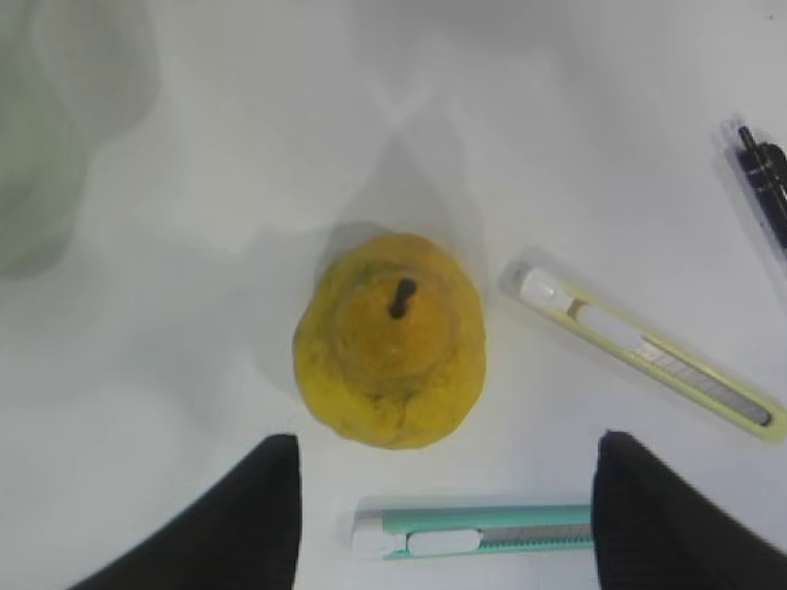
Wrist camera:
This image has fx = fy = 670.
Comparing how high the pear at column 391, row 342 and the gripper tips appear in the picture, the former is higher.
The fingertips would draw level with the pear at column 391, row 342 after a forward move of 7 cm.
